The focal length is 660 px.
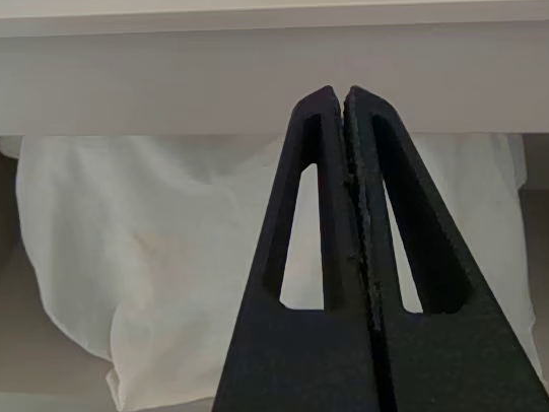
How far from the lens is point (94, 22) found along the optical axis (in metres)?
0.396

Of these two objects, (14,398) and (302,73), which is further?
(14,398)

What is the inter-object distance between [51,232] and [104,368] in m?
0.197

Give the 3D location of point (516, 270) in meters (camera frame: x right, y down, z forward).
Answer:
(0.255, 0.067, 0.698)

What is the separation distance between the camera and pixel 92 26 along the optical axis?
39.8cm

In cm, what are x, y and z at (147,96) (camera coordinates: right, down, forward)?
(-8.6, -7.4, 44.2)

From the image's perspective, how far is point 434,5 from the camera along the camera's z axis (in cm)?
36.1

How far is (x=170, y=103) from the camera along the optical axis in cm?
44.4

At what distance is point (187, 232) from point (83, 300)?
0.568ft

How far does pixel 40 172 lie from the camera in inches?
25.54

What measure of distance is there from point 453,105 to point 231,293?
361 mm

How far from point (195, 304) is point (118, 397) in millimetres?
140

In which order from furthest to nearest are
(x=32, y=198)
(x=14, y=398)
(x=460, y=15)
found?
(x=14, y=398) → (x=32, y=198) → (x=460, y=15)

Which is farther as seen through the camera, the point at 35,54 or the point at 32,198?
the point at 32,198

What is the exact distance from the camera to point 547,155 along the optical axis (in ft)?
2.832

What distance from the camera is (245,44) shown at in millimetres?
398

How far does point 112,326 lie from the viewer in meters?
0.768

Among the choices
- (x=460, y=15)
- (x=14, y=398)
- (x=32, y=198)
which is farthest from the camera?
(x=14, y=398)

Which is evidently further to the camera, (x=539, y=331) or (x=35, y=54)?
(x=539, y=331)

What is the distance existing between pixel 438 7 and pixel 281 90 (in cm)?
11.3

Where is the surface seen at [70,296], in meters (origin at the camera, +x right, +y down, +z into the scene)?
(-0.228, 0.100, 0.751)

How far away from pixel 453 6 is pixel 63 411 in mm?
659

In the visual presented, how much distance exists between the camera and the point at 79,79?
436 millimetres
